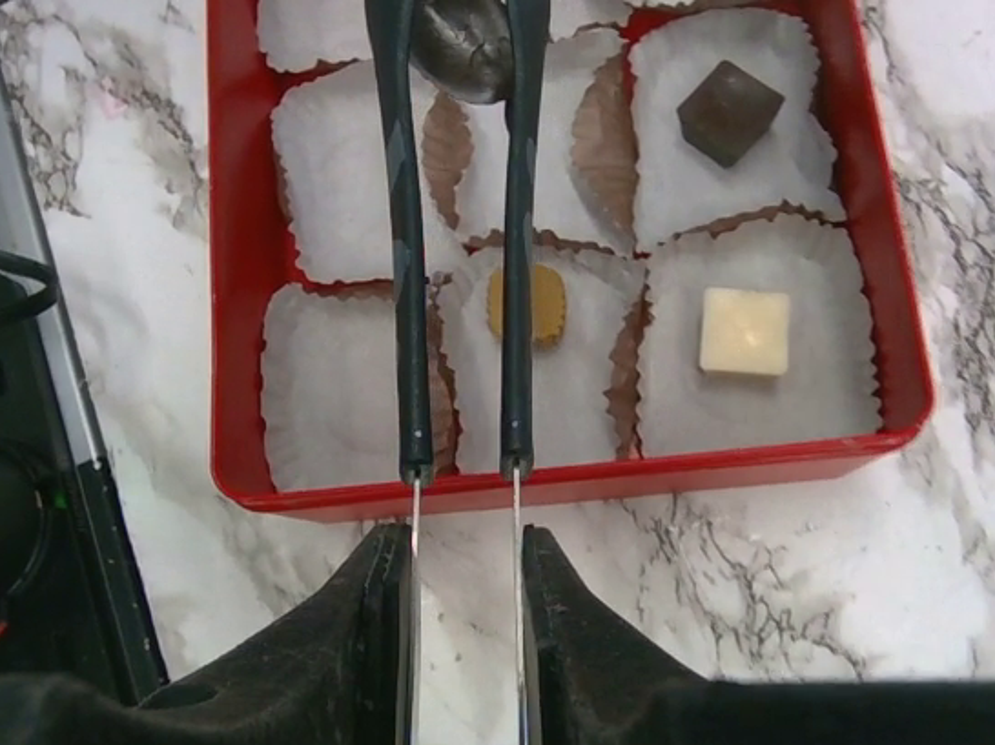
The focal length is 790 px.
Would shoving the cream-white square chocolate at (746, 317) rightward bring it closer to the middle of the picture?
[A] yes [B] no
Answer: B
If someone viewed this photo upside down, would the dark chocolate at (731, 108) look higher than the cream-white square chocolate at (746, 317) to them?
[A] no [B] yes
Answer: A
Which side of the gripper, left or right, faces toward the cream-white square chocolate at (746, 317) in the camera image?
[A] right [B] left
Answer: A
